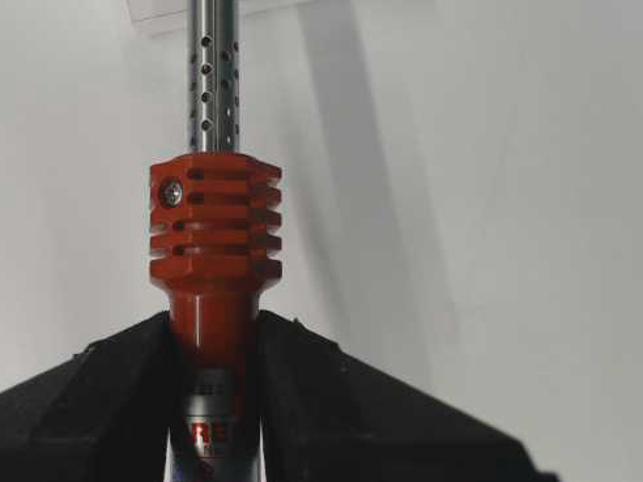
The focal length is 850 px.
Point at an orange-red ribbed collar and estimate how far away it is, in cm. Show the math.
Pixel: (214, 218)
Edges: (216, 153), (216, 291)
Apparent size = 291 - 153 = 138 px
Physical size ≈ 2.4 cm
Distance = focal length · physical size / apparent size = 850 · 2.4 / 138 = 14.8 cm
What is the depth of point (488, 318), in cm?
20.5
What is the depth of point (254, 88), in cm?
20.1
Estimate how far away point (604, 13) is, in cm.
19.5
